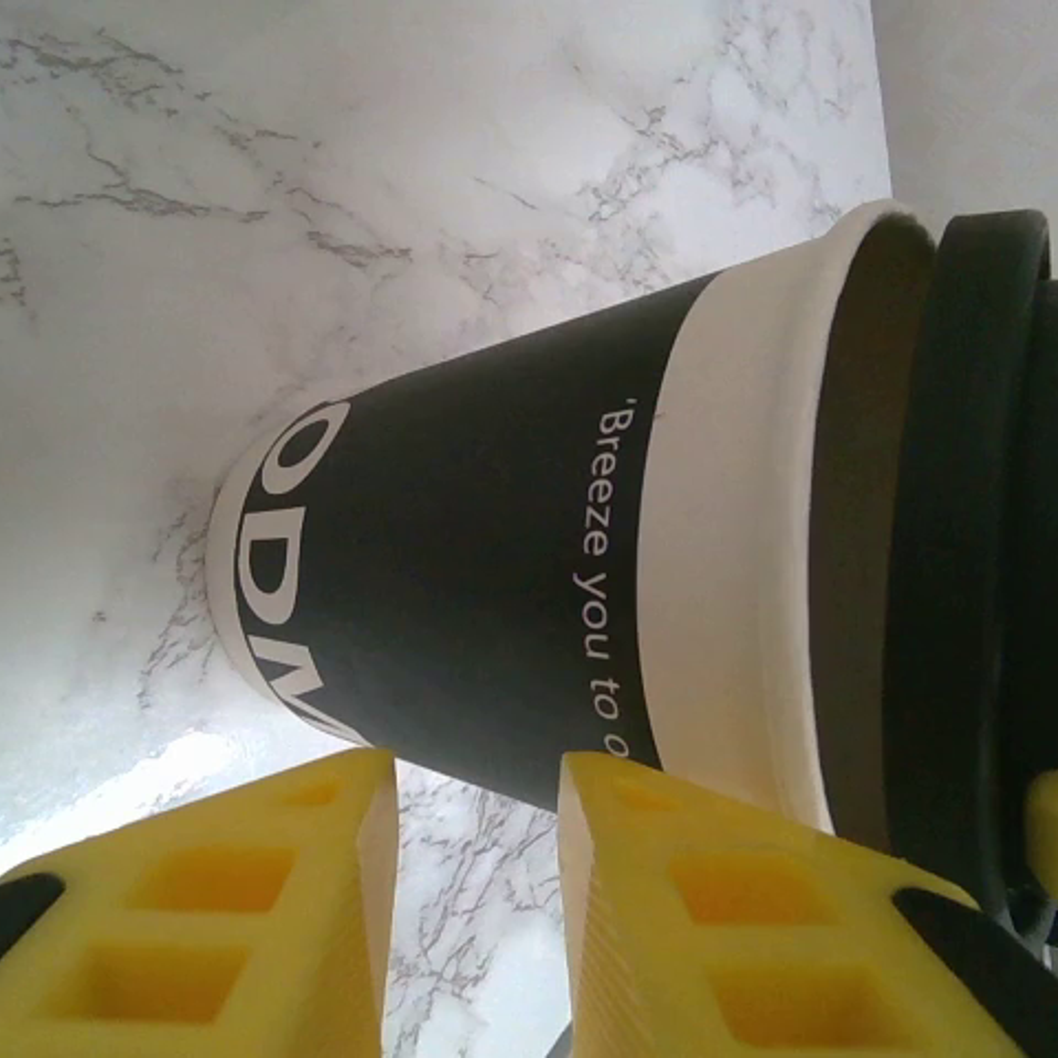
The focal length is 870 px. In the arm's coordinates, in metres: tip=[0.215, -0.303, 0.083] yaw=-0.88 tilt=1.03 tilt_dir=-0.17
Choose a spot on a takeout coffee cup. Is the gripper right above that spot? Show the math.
Takeout coffee cup: pixel (477, 552)
Going straight down, the gripper lands at: (132, 725)
Gap right in the picture ≈ 0.004 m
Gap up in the picture ≈ 0.027 m
Picture right, in the arm's axes = (cos(yaw), sin(yaw)) = (cos(-0.88), sin(-0.88)) = (0.637, -0.771)
Picture up, in the arm's axes = (-sin(yaw), cos(yaw)) = (0.771, 0.637)
Move = gap right × picture right + gap up × picture up = 0.004 × (0.637, -0.771) + 0.027 × (0.771, 0.637) = (0.023, 0.014) m
Target = tip + move = (0.215, -0.303) + (0.023, 0.014) = (0.238, -0.289) m
Distance to move = √(0.023² + 0.014²) = 0.027 m
Lined up (within 0.02 m)? 0.027 ≥ 0.02, so no
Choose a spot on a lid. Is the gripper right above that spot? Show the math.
Lid: pixel (1050, 552)
Going straight down, the gripper lands at: (132, 725)
Gap right in the picture ≈ 0.014 m
Gap up in the picture ≈ 0.026 m
Picture right, in the arm's axes = (cos(yaw), sin(yaw)) = (cos(-0.88), sin(-0.88)) = (0.637, -0.771)
Picture up, in the arm's axes = (-sin(yaw), cos(yaw)) = (0.771, 0.637)
Move = gap right × picture right + gap up × picture up = 0.014 × (0.637, -0.771) + 0.026 × (0.771, 0.637) = (0.029, 0.006) m
Target = tip + move = (0.215, -0.303) + (0.029, 0.006) = (0.244, -0.297) m
Distance to move = √(0.029² + 0.006²) = 0.030 m
Lined up (within 0.02 m)? 0.030 ≥ 0.02, so no
